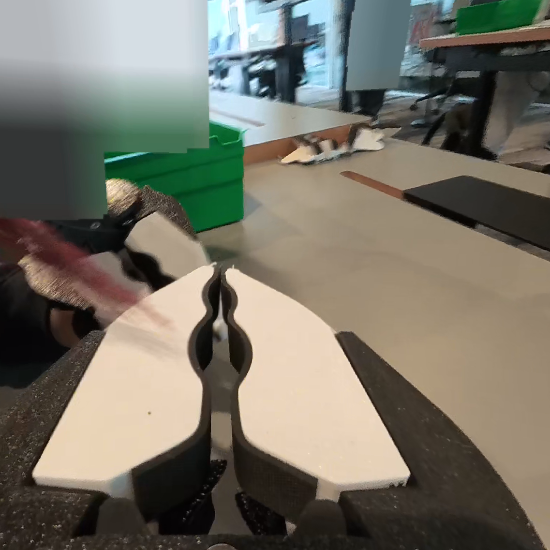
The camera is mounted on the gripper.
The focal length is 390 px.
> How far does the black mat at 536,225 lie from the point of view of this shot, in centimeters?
41.7 centimeters.
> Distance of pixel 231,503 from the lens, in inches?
7.1 inches.
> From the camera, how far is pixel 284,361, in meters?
0.086 meters.
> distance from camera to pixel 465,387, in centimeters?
24.1 centimeters.
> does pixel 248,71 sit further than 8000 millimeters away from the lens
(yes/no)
No.
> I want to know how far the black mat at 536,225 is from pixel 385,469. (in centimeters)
42.5 centimeters.
